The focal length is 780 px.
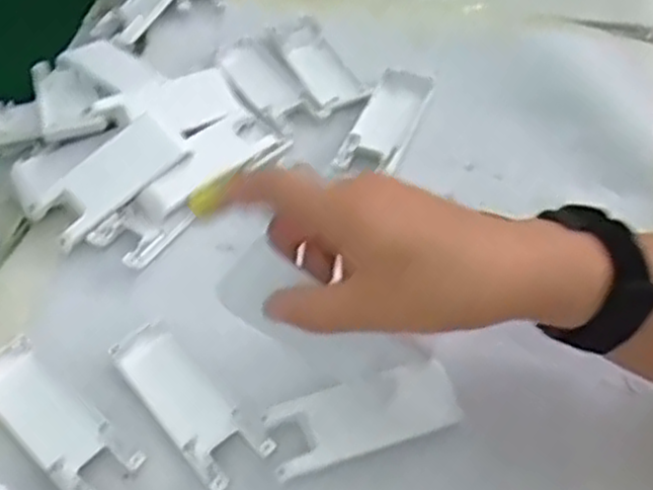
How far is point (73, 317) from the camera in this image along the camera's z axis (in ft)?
1.443

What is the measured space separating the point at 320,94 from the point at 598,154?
193 mm

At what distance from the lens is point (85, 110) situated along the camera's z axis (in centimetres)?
49.7

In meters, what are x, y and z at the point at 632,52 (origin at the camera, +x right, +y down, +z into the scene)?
(0.224, -0.141, 0.572)

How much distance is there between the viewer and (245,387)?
421mm

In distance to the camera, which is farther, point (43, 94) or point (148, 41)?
point (148, 41)

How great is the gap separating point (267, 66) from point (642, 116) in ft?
0.859

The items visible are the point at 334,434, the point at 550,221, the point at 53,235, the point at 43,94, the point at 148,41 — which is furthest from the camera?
the point at 148,41

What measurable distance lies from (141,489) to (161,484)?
10mm

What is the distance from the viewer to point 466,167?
52.8 centimetres

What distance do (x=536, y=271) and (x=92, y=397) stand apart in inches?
9.53

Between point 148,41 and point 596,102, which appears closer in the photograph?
point 596,102

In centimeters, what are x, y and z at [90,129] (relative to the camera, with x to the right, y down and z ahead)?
(-15.2, -7.5, 49.9)

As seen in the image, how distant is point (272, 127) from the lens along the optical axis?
1.742 feet

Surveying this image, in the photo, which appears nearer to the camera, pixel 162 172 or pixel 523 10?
pixel 162 172

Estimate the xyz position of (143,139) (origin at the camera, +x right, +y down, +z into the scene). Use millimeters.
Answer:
(-114, -66, 484)

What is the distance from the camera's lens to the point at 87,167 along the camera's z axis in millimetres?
472

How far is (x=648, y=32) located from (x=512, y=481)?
0.375 meters

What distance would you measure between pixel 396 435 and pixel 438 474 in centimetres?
2.9

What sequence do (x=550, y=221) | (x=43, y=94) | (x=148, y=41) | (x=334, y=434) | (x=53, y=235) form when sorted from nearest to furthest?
(x=550, y=221) → (x=334, y=434) → (x=53, y=235) → (x=43, y=94) → (x=148, y=41)

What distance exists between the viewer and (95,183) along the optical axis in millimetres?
473

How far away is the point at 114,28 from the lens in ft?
1.908

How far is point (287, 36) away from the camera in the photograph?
581 millimetres
